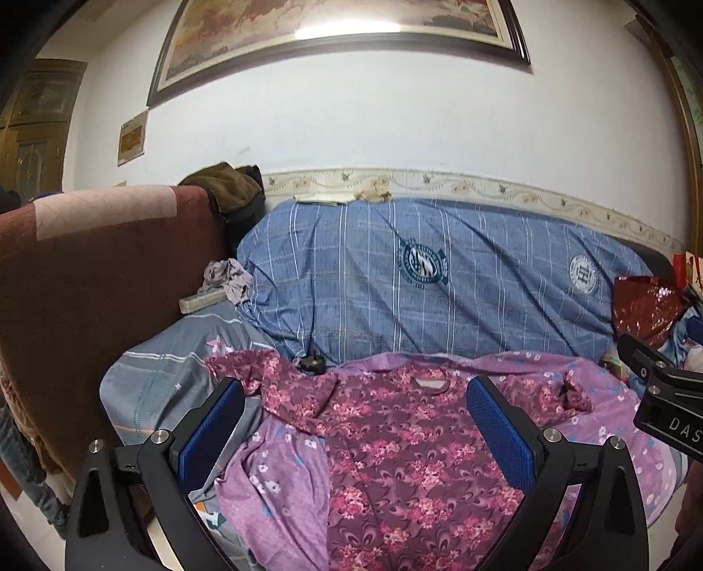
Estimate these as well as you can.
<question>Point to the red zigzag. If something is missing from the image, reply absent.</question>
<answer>absent</answer>
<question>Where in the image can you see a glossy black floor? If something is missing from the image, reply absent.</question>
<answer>absent</answer>
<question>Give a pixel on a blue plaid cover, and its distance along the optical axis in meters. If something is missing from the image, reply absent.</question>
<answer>(396, 281), 0.80 m</answer>
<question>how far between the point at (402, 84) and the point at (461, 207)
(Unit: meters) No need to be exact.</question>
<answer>0.65 m</answer>
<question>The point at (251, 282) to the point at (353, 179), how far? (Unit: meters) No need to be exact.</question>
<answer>0.58 m</answer>
